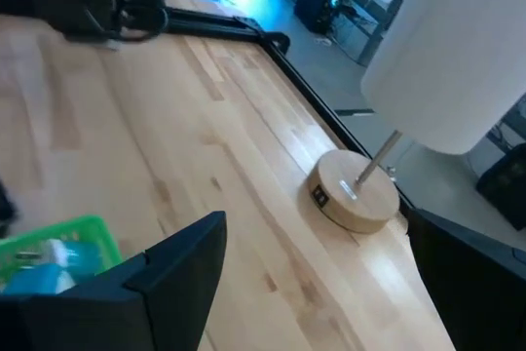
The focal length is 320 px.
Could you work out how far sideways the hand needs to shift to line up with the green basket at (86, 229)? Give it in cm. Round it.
left: 18 cm
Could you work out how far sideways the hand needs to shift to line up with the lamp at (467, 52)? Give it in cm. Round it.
right: 14 cm
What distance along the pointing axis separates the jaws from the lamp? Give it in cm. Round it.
around 20 cm
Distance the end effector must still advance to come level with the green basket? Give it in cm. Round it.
around 13 cm
